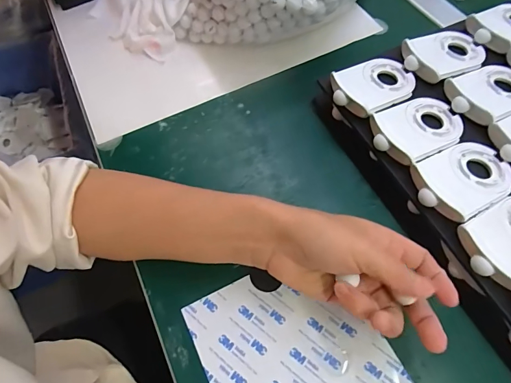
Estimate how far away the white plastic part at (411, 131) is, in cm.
33.8
